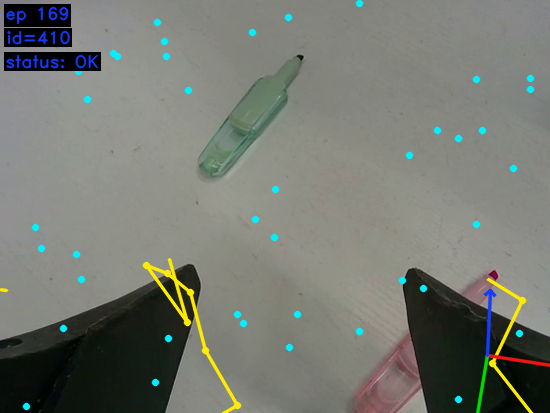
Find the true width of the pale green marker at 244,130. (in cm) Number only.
2.7

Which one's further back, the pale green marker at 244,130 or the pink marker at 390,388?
pale green marker

